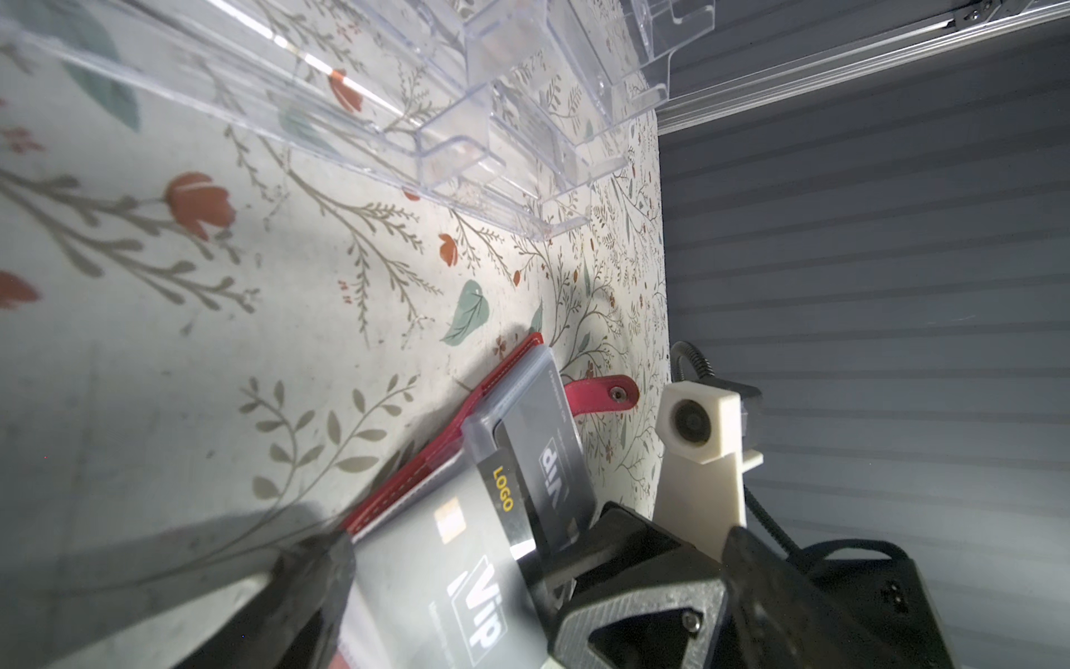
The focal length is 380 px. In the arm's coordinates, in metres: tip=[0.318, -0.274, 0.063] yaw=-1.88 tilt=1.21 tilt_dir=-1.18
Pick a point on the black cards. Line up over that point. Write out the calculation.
Black cards: pixel (480, 596)
Going straight down, the gripper lands at: (434, 528)
Error right in the image ≈ 0.018 m
Error up in the image ≈ -0.023 m
Image right, in the arm's axes = (cos(yaw), sin(yaw)) = (cos(-1.88), sin(-1.88)) = (-0.304, -0.953)
Image up, in the arm's axes = (-sin(yaw), cos(yaw)) = (0.953, -0.304)
Move = error right × image right + error up × image up = 0.018 × (-0.304, -0.953) + (-0.023) × (0.953, -0.304) = (-0.027, -0.010) m
New position = tip + move = (0.318, -0.274) + (-0.027, -0.010) = (0.291, -0.284) m
Distance to move = √((-0.027)² + (-0.010)²) = 0.029 m
Lined up to begin with (within 0.02 m)? 0.029 ≥ 0.02, so no
